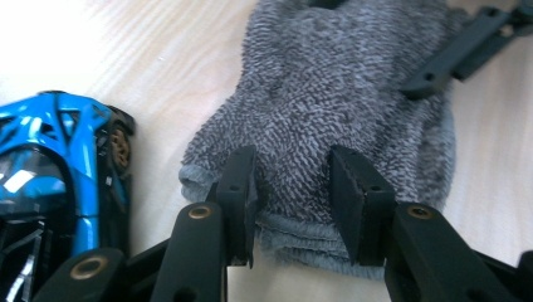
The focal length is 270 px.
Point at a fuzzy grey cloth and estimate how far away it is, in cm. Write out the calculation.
Location: (340, 95)
Opposite edges: (226, 101), (454, 150)
Size in pixels = sqrt((454 - 226)**2 + (150 - 101)**2) = 233 px
Actual size ~ 9.2 cm
Depth = focal length * actual size / size in pixels = 270 * 9.2 / 233 = 10.7 cm
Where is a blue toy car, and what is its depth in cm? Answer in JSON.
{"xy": [57, 156], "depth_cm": 10.7}
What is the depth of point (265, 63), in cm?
11.8
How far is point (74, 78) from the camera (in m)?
0.15
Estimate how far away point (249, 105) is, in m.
0.11
